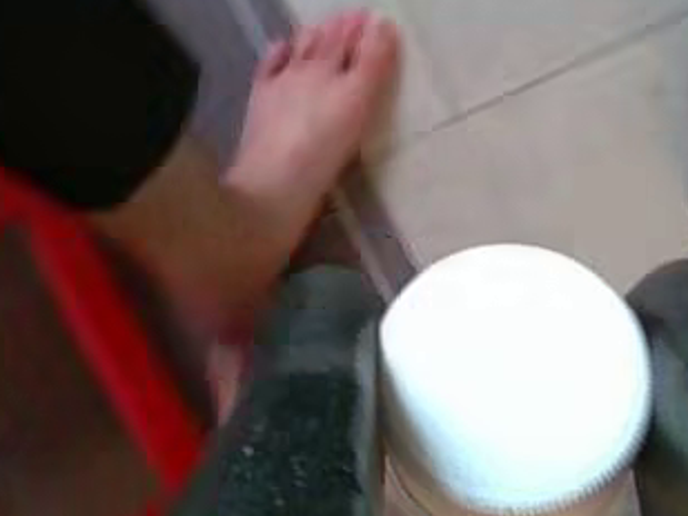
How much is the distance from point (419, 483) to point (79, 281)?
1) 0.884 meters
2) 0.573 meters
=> 2) 0.573 meters
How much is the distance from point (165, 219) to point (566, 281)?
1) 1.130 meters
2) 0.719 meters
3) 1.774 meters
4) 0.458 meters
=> 4) 0.458 meters
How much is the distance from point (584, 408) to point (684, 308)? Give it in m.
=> 0.013 meters
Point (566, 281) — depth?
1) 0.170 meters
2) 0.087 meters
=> 2) 0.087 meters
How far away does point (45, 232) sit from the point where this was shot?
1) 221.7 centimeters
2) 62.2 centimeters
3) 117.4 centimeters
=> 2) 62.2 centimeters
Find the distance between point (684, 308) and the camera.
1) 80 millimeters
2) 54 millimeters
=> 1) 80 millimeters
